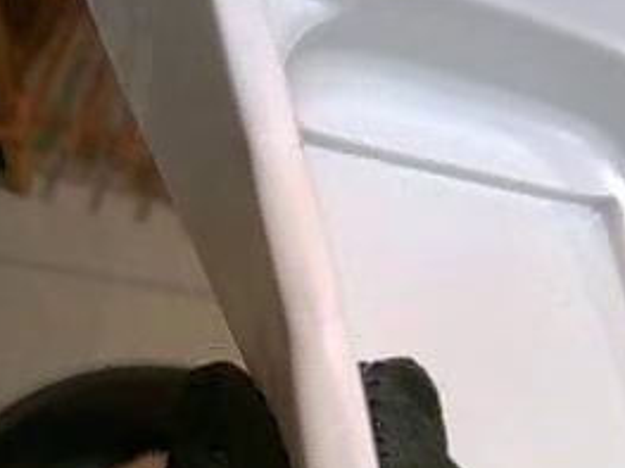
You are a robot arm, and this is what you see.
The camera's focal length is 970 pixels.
- the spot at (x=421, y=36)–the spot at (x=13, y=115) distance (inches): 26.4
- nearest pick (the spot at (x=379, y=39), the spot at (x=319, y=443)): spot at (x=319, y=443)
- the spot at (x=226, y=457) to the spot at (x=319, y=443) straight line (inches): 0.3
- camera range to the spot at (x=390, y=381) (inches): 2.9
- the spot at (x=421, y=36) distance to camera (inches): 6.5
- the spot at (x=226, y=457) depth from viewpoint (inches): 2.7
- the spot at (x=13, y=115) vs the spot at (x=120, y=405) nearer camera: spot at (x=120, y=405)
